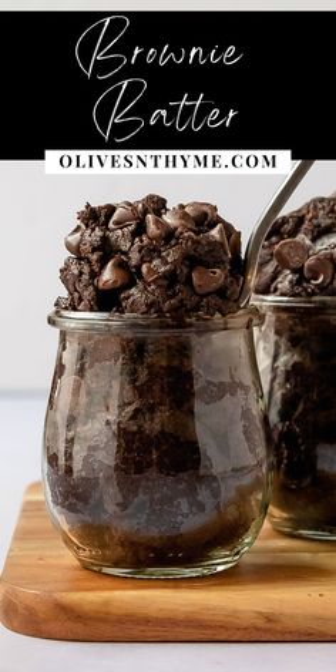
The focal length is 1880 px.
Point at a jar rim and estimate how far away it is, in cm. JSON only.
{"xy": [153, 322], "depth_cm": 57.8}
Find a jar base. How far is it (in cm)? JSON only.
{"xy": [170, 570], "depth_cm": 59.1}
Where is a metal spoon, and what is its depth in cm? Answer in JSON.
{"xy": [266, 225], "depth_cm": 60.9}
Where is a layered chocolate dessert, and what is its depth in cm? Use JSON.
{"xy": [154, 395], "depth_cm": 57.9}
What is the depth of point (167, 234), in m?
0.583
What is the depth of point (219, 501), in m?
0.588
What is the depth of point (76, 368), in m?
0.596
